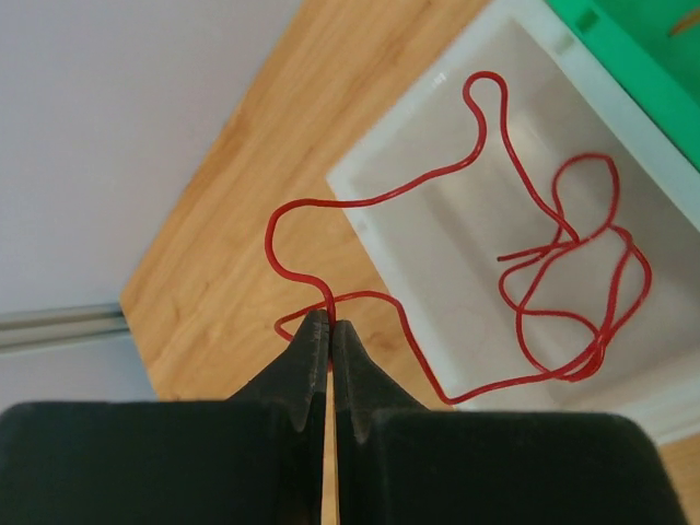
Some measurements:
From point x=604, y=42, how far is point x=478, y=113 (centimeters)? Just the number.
7.5

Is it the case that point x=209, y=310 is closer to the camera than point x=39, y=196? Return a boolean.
False

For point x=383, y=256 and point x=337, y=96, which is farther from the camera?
point x=337, y=96

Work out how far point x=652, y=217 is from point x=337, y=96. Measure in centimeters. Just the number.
21.3

